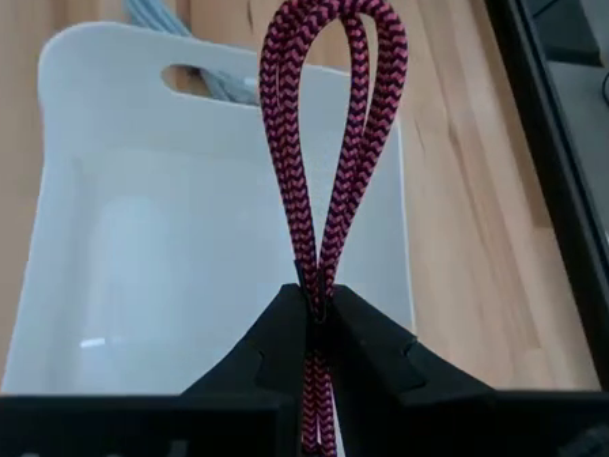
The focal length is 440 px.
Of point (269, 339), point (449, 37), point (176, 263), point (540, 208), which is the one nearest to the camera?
point (269, 339)

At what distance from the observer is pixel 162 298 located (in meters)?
0.21

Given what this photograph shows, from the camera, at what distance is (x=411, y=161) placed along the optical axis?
291mm

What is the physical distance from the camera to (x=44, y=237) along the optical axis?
186 millimetres

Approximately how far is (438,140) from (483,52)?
4.08 inches

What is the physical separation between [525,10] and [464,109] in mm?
119

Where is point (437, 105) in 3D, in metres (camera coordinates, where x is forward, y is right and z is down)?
(0.317, 0.093, -0.087)

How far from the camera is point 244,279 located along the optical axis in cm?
22.4

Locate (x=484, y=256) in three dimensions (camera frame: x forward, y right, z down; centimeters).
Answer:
(28.6, 11.3, 1.8)

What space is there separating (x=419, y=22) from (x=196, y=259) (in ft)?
0.83

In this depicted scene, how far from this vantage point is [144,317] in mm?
201

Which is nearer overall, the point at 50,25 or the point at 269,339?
the point at 269,339

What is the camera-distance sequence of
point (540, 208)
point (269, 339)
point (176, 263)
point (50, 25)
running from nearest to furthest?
point (269, 339) → point (176, 263) → point (50, 25) → point (540, 208)

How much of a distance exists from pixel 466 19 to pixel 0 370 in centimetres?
39.0

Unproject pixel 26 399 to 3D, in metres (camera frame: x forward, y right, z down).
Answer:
(0.034, -0.022, 0.014)

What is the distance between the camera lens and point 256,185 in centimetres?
24.3

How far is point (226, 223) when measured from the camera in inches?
9.06

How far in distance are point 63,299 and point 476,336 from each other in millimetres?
223

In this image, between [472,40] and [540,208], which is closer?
[540,208]

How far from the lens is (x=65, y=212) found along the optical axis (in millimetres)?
196

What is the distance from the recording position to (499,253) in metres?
0.29

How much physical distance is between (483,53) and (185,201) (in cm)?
26.8

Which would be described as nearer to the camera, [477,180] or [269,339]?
[269,339]
